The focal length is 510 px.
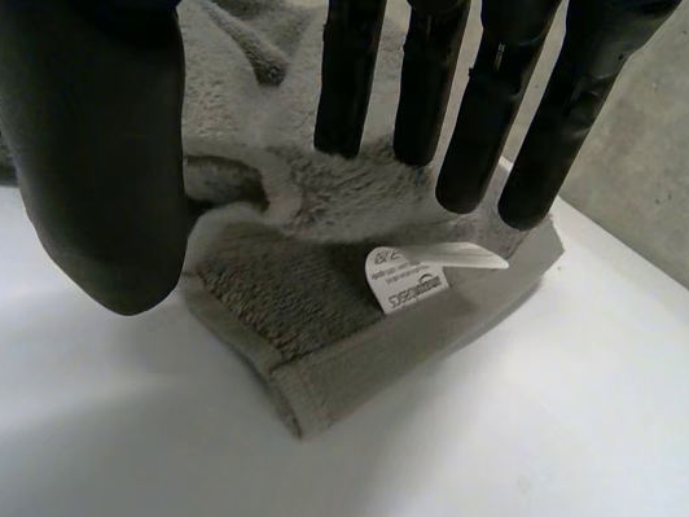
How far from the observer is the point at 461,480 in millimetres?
214

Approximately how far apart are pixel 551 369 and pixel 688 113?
0.388 m

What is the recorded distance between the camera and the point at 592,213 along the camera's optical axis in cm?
58.2

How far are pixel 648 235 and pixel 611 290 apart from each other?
0.194 meters

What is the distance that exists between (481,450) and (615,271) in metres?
0.301

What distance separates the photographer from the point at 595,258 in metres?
0.467

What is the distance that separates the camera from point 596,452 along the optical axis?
257 mm

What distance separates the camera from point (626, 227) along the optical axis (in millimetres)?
563

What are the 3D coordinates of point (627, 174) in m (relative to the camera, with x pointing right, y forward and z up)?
(0.313, 0.558, 0.093)

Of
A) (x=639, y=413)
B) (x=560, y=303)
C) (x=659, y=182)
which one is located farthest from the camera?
(x=659, y=182)

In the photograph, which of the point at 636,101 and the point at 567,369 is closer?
the point at 567,369

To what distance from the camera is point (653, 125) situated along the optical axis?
53.8cm

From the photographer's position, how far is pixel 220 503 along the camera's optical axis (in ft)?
0.558

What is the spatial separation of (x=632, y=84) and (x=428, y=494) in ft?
1.722

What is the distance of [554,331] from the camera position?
32.5 cm

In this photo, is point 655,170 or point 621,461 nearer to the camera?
point 621,461

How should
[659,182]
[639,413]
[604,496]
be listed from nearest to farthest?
[604,496], [639,413], [659,182]

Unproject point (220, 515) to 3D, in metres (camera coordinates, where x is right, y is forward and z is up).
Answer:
(-0.041, 0.167, -0.085)

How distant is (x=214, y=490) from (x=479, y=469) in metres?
0.115

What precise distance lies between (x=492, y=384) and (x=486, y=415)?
0.024 metres

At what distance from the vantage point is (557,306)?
1.145 feet

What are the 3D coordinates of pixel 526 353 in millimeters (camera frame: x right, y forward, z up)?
(106, 296, -55)

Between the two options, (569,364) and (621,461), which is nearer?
(621,461)
